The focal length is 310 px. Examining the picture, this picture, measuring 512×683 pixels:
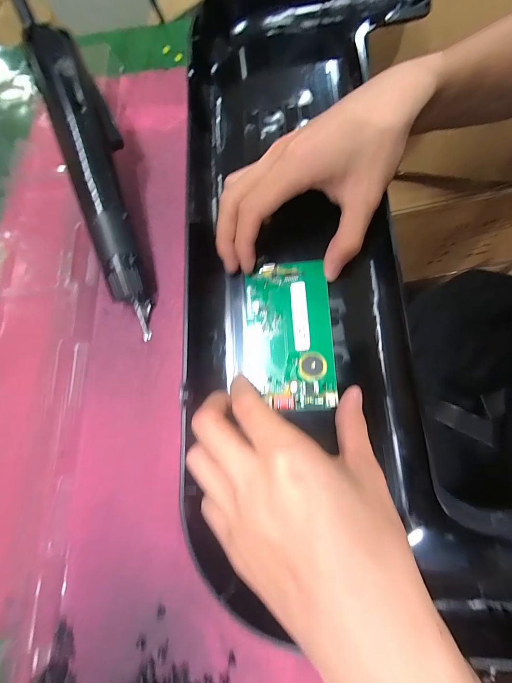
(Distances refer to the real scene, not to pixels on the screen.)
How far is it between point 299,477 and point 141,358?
0.528ft

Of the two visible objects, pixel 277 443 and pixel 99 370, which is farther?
pixel 99 370

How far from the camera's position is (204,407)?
0.183 m

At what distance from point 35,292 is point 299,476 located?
26.6cm

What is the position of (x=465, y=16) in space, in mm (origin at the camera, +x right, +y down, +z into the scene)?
(214, -332, 318)

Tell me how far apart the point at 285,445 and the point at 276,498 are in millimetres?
23

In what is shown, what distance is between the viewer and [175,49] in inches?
13.25

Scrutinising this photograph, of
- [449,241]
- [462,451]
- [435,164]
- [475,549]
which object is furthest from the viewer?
[449,241]

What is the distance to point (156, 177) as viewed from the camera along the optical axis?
288 mm

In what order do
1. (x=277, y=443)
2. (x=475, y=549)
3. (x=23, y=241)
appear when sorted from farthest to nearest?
(x=23, y=241) > (x=475, y=549) > (x=277, y=443)

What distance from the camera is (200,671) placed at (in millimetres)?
187

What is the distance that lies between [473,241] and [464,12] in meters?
0.392

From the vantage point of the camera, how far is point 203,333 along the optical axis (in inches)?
11.32

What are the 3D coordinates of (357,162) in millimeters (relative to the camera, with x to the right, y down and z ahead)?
(63, -110, 192)

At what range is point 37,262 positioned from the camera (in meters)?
0.276

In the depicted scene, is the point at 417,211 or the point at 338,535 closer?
the point at 338,535

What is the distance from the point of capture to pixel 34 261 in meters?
0.277

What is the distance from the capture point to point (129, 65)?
33.7 cm

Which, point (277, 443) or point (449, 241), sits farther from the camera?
point (449, 241)

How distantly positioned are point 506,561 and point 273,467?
0.479 ft

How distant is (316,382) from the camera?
0.211m

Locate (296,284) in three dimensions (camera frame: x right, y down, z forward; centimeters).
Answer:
(3.0, -4.2, 23.1)

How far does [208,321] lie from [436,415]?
271 mm
